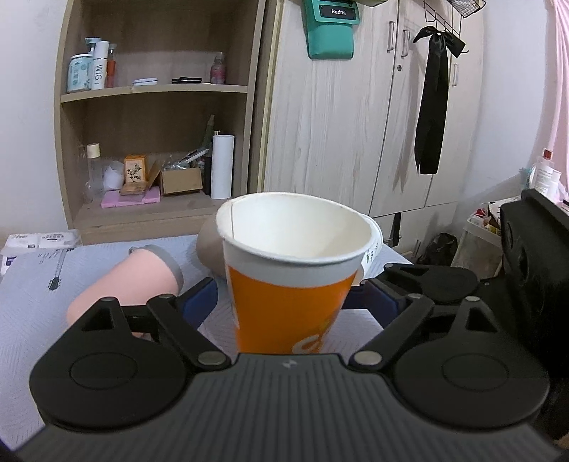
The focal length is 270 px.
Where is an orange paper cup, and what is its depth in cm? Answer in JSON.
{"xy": [277, 297], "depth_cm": 12.3}
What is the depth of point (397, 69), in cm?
66.8
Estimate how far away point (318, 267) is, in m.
0.11
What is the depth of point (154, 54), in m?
0.64
